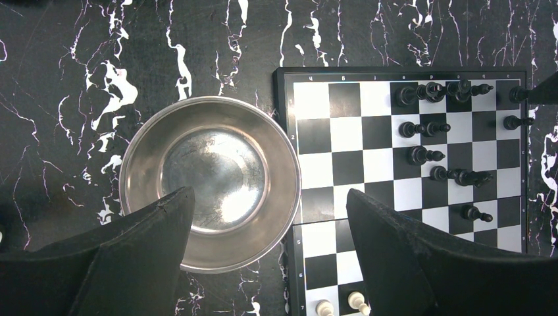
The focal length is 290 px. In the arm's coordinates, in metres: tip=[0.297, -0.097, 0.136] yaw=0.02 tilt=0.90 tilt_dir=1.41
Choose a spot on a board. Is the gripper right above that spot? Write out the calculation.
Board: pixel (341, 116)
Spot straight below the gripper: (243, 179)
Error right in the picture ≈ 0.089 m
Error up in the picture ≈ 0.058 m
Picture right, in the arm's axes = (cos(yaw), sin(yaw)) = (cos(0.02), sin(0.02)) = (1.000, 0.020)
Picture up, in the arm's axes = (-sin(yaw), cos(yaw)) = (-0.020, 1.000)
Move = error right × picture right + error up × picture up = 0.089 × (1.000, 0.020) + 0.058 × (-0.020, 1.000) = (0.088, 0.060) m
Goal = tip + move = (0.297, -0.097) + (0.088, 0.060) = (0.385, -0.037) m
Length of the move = √(0.088² + 0.060²) = 0.107 m
Lined up (within 0.02 m)? 0.107 ≥ 0.02, so no
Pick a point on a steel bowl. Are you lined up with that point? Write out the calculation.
Steel bowl: pixel (210, 145)
Spot straight below the gripper: (243, 179)
Error right in the picture ≈ -0.029 m
Error up in the picture ≈ 0.031 m
Picture right, in the arm's axes = (cos(yaw), sin(yaw)) = (cos(0.02), sin(0.02)) = (1.000, 0.020)
Picture up, in the arm's axes = (-sin(yaw), cos(yaw)) = (-0.020, 1.000)
Move = error right × picture right + error up × picture up = -0.029 × (1.000, 0.020) + 0.031 × (-0.020, 1.000) = (-0.030, 0.030) m
Goal = tip + move = (0.297, -0.097) + (-0.030, 0.030) = (0.267, -0.067) m
Length of the move = √((-0.030)² + 0.030²) = 0.042 m
Lined up (within 0.02 m)? 0.042 ≥ 0.02, so no
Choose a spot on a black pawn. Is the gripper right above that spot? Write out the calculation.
Black pawn: pixel (514, 122)
Spot straight below the gripper: (243, 179)
Error right in the picture ≈ 0.281 m
Error up in the picture ≈ 0.058 m
Picture right, in the arm's axes = (cos(yaw), sin(yaw)) = (cos(0.02), sin(0.02)) = (1.000, 0.020)
Picture up, in the arm's axes = (-sin(yaw), cos(yaw)) = (-0.020, 1.000)
Move = error right × picture right + error up × picture up = 0.281 × (1.000, 0.020) + 0.058 × (-0.020, 1.000) = (0.280, 0.064) m
Goal = tip + move = (0.297, -0.097) + (0.280, 0.064) = (0.577, -0.033) m
Length of the move = √(0.280² + 0.064²) = 0.287 m
Lined up (within 0.02 m)? 0.287 ≥ 0.02, so no
